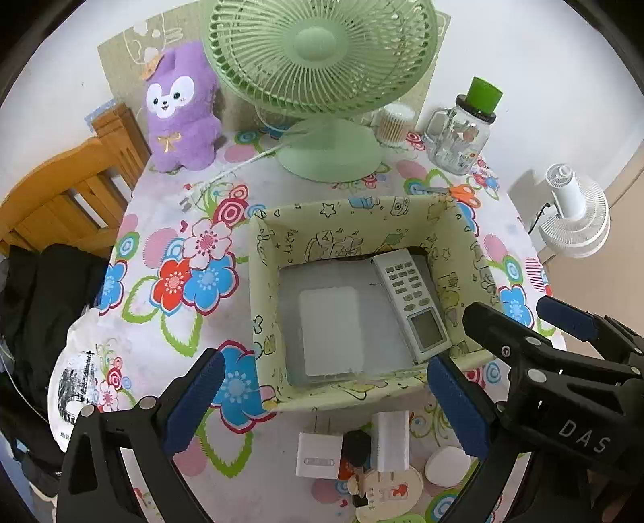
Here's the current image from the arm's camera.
Question: If this photo were mirrored by mistake, on which side of the flat white rectangular block near (332, 330) would the purple plush appear, left or right?
Answer: Right

Question: Which vertical edge of the frame is the closest one to the purple plush, right or left?
Answer: Left

Question: If the flat white rectangular block near (332, 330) shifted slightly right in the frame, would the horizontal distance between the flat white rectangular block near (332, 330) and the white round disc shrink?
Answer: Yes

Question: Pushing it toward the image centre, which direction does the white round disc go: right or left?
Answer: Left

